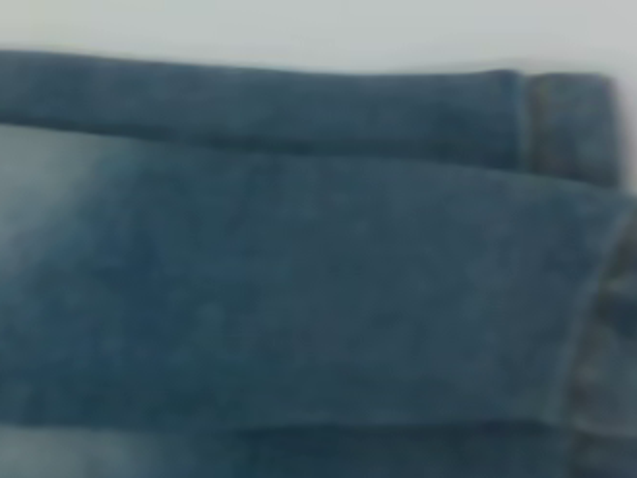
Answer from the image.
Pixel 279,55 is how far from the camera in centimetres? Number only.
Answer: 28.5
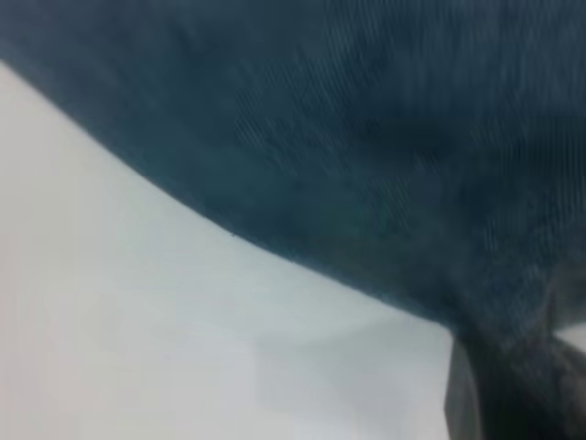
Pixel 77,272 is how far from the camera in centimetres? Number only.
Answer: 16.6
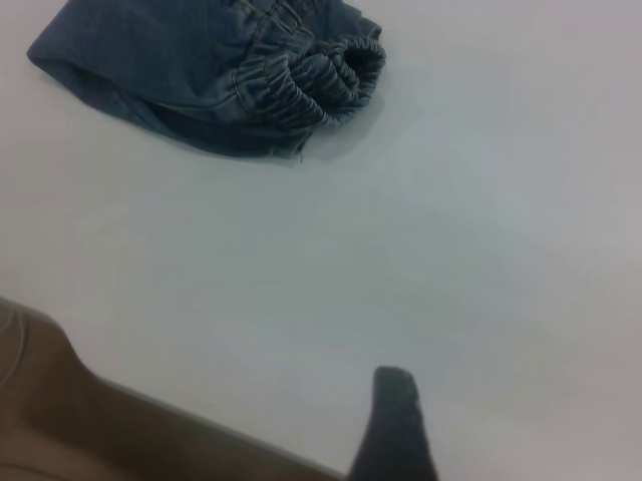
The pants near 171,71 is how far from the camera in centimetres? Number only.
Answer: 47.6
